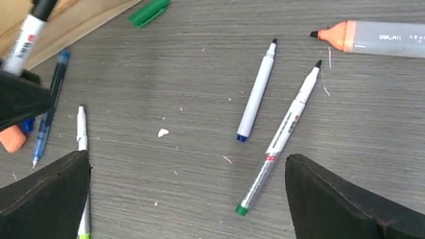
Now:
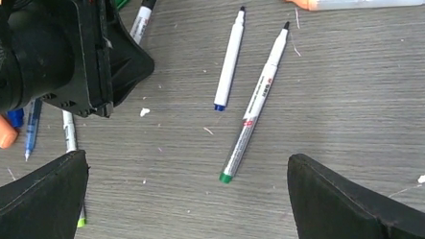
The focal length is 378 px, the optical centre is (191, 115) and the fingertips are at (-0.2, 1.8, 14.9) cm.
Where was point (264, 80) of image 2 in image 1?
[291, 116]
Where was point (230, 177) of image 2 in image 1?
[247, 209]
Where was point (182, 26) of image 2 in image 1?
[210, 50]
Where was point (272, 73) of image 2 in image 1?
[300, 110]
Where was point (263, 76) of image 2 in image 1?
[291, 112]
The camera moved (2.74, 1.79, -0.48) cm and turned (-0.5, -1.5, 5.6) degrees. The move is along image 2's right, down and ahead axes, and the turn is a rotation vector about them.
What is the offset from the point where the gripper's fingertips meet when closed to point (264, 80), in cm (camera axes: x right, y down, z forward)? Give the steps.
Match in image 1: (291, 116)
Lens distortion: small
Without the rotation = (291, 116) rotated by (0.5, 1.5, -5.6) degrees = (301, 102)
Disparity in x = 301 - 264 = 37 px
Pixels from centre = 301 - 191 = 110 px
Depth = (focal length · move right - pixels from centre · move ahead) / disparity = (378 · 2.74 - 110 · (-0.48)) / 37 = (1035.72 - (-52.8)) / 37 = 1088.52 / 37 = 29.4 cm
Right of the camera = (x - centre x) · depth / focal length = (264 - 191) · 29.4 / 378 = 5.7 cm
Down from the camera = (y - centre y) · depth / focal length = (80 - 115) · 29.4 / 378 = -2.7 cm
From the fingertips = (right, down, depth) - fingertips = (5.7, -2.7, 29.4) - (-0.2, 1.8, 14.9) = (5.9, -4.5, 14.5) cm
Would the fingertips close on that exact spot? no
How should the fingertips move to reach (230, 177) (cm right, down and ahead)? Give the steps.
Match in image 1: (247, 209)
Lens distortion: small
Without the rotation = (247, 209) rotated by (0.5, 1.5, -5.6) degrees = (266, 200)
Disparity in x = 266 - 230 = 36 px
Pixels from centre = 266 - 191 = 75 px
Depth = (focal length · move right - pixels from centre · move ahead) / disparity = (378 · 2.74 - 75 · (-0.48)) / 36 = (1035.72 - (-36)) / 36 = 1071.72 / 36 = 29.8 cm
Right of the camera = (x - centre x) · depth / focal length = (230 - 191) · 29.8 / 378 = 3.1 cm
Down from the camera = (y - centre y) · depth / focal length = (177 - 115) · 29.8 / 378 = 4.9 cm
From the fingertips = (right, down, depth) - fingertips = (3.1, 4.9, 29.8) - (-0.2, 1.8, 14.9) = (3.3, 3.1, 14.9) cm
Would the fingertips close on that exact spot? no
